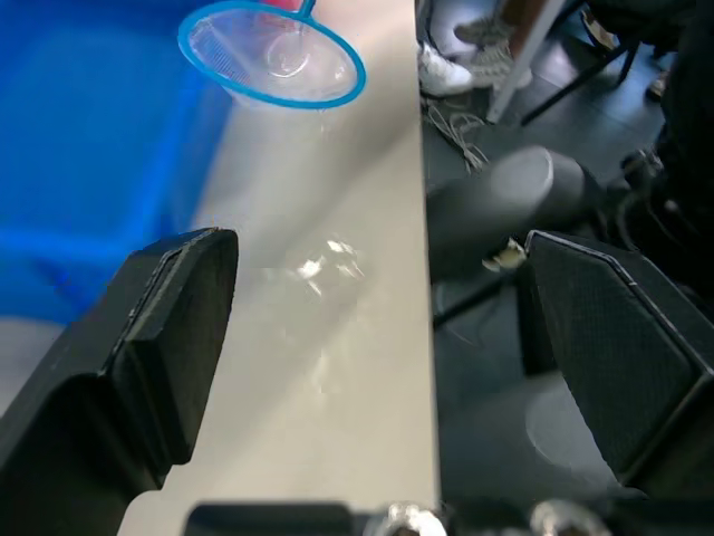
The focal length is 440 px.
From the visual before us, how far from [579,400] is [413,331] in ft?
0.474

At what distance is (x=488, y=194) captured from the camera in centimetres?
43.2

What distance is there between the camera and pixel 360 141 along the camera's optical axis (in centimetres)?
31.4

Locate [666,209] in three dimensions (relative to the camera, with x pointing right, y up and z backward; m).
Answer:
(0.258, 0.049, -0.355)

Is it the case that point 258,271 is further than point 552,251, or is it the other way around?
point 258,271

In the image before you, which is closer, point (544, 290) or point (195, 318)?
point (195, 318)

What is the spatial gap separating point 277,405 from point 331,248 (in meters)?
0.095

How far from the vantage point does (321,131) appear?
0.311 metres

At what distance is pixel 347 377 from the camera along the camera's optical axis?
0.202 m

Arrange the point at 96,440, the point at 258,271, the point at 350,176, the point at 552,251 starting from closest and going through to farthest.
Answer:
the point at 96,440, the point at 552,251, the point at 258,271, the point at 350,176

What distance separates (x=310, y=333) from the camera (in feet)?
0.701

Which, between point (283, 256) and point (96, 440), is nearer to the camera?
point (96, 440)

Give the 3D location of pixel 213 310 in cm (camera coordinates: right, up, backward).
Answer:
(-2.6, -0.8, -8.1)

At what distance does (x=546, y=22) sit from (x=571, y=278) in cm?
133.0

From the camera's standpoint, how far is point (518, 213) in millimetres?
422

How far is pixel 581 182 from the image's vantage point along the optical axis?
0.427m

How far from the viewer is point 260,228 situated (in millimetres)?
250

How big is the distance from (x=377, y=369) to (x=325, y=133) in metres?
0.180

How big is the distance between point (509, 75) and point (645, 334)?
4.690 feet

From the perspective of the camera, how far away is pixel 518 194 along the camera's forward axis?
0.418m

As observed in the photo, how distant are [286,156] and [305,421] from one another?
6.83 inches

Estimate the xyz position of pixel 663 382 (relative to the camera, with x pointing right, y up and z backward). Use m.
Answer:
(0.043, -0.016, -0.060)

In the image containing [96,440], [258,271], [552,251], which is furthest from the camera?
[258,271]
